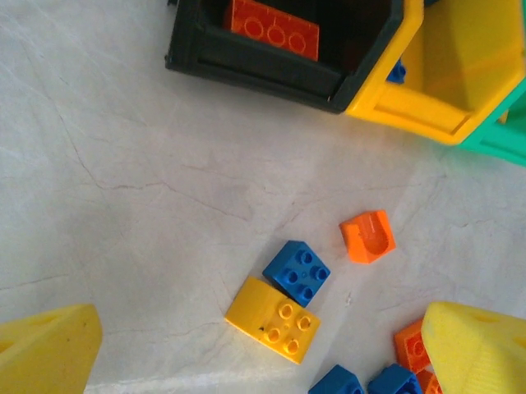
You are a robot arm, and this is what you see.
<question>Question for the scene: gripper goes 5.2 cm ahead in its facing direction — is the loose blue brick at (297, 273) still beyond it?</question>
<answer>Yes</answer>
<question>Tell me the gap between the fingertips and the loose yellow brick at (273, 318). (in cm) Just the number.</question>
<answer>11.4</answer>
<question>Is the loose blue brick at (297, 273) left or right of the robot hand?</question>
<answer>right</answer>
